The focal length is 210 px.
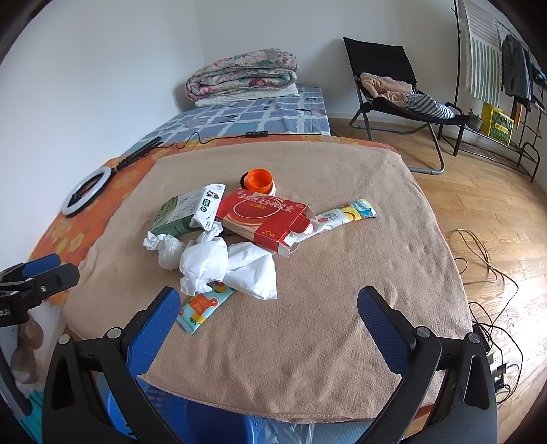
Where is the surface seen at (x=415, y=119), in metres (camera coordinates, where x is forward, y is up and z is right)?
(0.717, 0.511, 0.691)

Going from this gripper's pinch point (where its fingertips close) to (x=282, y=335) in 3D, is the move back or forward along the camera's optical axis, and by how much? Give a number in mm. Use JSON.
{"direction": "forward", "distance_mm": 77}

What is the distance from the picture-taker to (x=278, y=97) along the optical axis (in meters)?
1.135

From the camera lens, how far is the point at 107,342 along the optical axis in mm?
54

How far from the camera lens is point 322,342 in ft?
0.640

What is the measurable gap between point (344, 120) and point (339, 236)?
1640 millimetres

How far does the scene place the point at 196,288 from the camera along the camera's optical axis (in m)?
0.202

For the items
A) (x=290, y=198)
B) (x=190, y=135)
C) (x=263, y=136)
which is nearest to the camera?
(x=290, y=198)

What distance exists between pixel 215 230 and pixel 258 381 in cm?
19.2

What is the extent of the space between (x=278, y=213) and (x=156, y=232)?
7.47 inches

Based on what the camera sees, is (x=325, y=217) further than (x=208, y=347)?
Yes

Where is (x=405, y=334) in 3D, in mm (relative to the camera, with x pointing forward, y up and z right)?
(62, -42, 53)

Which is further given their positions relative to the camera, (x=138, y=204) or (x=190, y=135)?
(x=190, y=135)

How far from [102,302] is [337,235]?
38.8 cm

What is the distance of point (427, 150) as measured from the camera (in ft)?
3.722

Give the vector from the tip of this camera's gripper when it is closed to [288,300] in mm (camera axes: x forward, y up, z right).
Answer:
(103, -48, 21)

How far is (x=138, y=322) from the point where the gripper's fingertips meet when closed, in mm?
82

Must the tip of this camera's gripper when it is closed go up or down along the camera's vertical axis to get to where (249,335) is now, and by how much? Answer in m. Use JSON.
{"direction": "down", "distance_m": 0.082}

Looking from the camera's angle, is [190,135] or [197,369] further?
[190,135]

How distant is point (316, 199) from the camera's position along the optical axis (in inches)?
13.88

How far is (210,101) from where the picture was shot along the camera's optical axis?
117.3 centimetres

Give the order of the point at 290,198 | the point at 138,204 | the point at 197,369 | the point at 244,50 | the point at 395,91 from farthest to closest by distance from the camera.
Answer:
the point at 244,50 → the point at 395,91 → the point at 138,204 → the point at 290,198 → the point at 197,369

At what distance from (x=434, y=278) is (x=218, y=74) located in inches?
56.69

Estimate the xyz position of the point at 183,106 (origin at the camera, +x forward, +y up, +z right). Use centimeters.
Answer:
(127.8, 89.6, -63.1)

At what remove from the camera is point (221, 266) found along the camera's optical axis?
0.218m

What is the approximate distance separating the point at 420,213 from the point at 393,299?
192 millimetres

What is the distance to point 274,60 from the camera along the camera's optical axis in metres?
0.931
